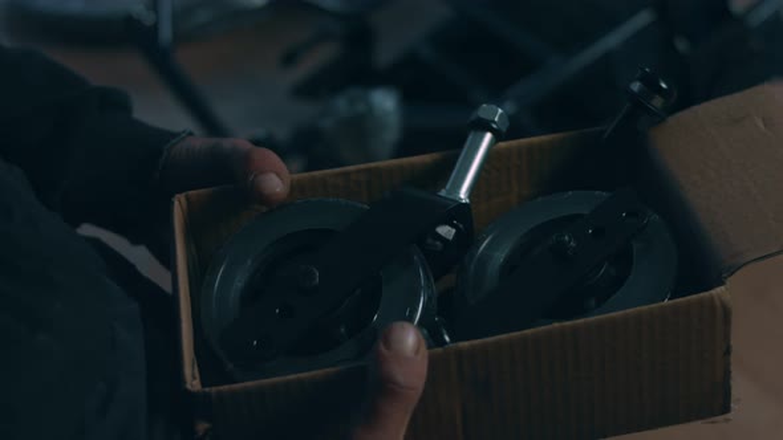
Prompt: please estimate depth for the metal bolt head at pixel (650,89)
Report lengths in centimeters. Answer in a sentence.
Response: The scene depth at the metal bolt head at pixel (650,89) is 65.1 cm.

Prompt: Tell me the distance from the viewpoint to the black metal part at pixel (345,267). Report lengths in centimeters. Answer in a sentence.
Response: The range from the camera to the black metal part at pixel (345,267) is 61.3 cm.

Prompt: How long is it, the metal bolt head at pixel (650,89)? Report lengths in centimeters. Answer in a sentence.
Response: The physical length of the metal bolt head at pixel (650,89) comes to roughly 2.1 cm.

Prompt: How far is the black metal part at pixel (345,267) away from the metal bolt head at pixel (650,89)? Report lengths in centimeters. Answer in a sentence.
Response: As the crow flies, the black metal part at pixel (345,267) to the metal bolt head at pixel (650,89) is 17.1 cm.

